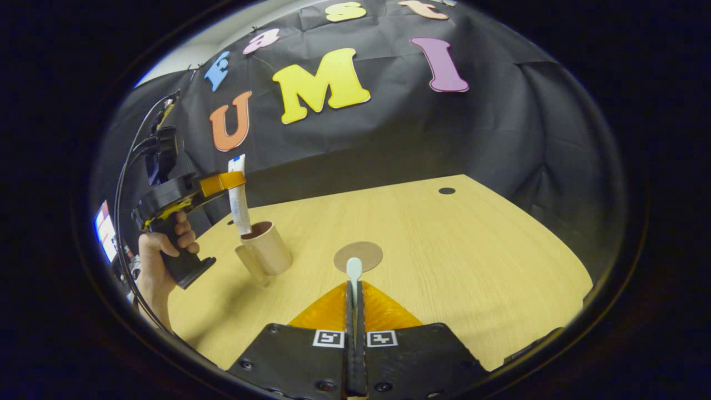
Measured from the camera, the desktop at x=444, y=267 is 9 in away.
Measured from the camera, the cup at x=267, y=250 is 11 in away.
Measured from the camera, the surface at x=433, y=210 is 16 in away.
